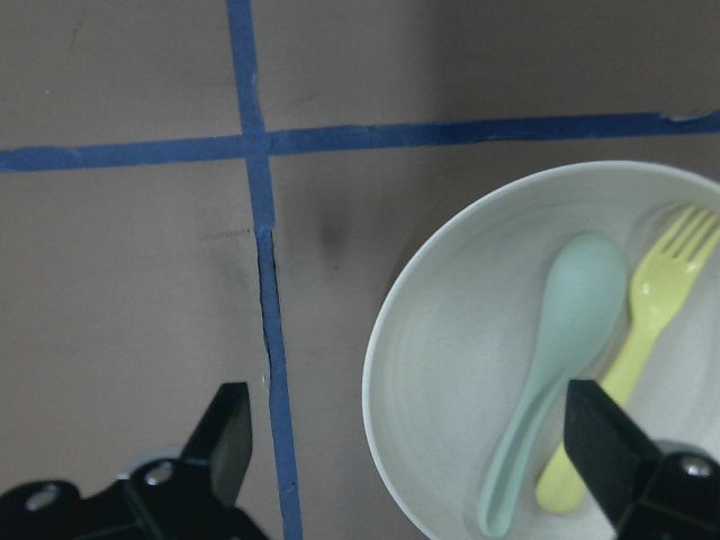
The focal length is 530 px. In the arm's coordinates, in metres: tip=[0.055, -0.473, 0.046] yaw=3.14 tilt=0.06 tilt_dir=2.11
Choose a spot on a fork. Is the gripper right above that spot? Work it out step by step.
Fork: pixel (666, 275)
Going straight down, the gripper lands at: (393, 313)
Offset right in the image ≈ 0.115 m
Offset up in the image ≈ 0.016 m
Image right, in the arm's axes = (cos(yaw), sin(yaw)) = (cos(3.14), sin(3.14)) = (-1.000, 0.002)
Image up, in the arm's axes = (-sin(yaw), cos(yaw)) = (-0.002, -1.000)
Move = offset right × image right + offset up × image up = 0.115 × (-1.000, 0.002) + 0.016 × (-0.002, -1.000) = (-0.115, -0.016) m
Target = tip + move = (0.055, -0.473) + (-0.115, -0.016) = (-0.060, -0.489) m
Length of the move = √((-0.115)² + (-0.016)²) = 0.116 m
Lined up (within 0.02 m)? 0.116 ≥ 0.02, so no
